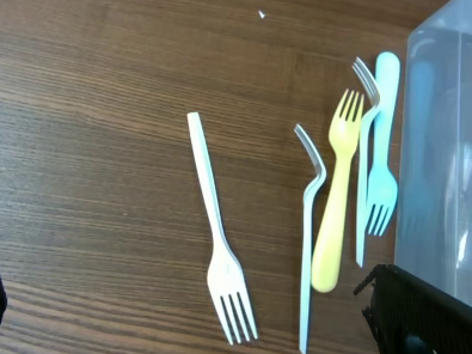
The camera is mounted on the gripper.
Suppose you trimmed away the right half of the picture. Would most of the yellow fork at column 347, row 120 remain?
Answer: no
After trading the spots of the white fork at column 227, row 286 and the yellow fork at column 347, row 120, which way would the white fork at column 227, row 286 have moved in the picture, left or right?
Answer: right
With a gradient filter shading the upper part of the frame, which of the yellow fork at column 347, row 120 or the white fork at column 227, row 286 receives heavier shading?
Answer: the yellow fork
